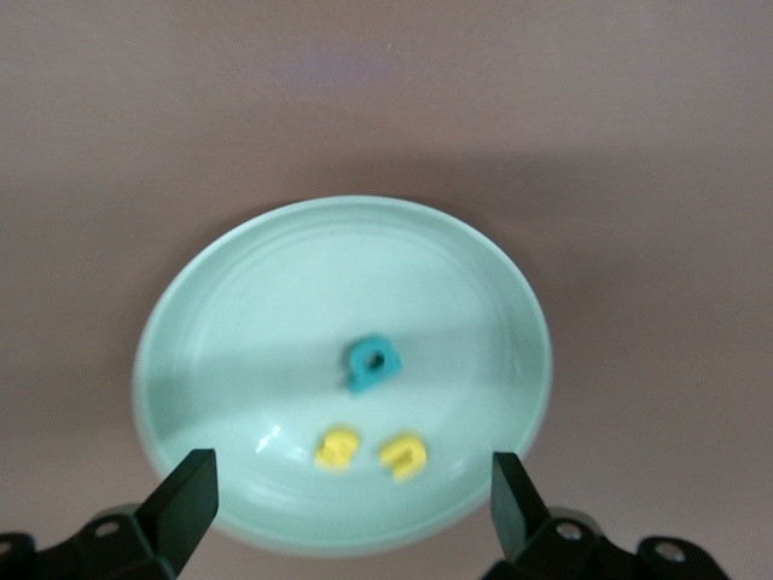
wrist-cam gripper alignment to the green plate at (231, 328):
66 mm left; 34 mm up.
forward distance from fingertips along the tool axis to the green plate at (231, 328):
69 mm.
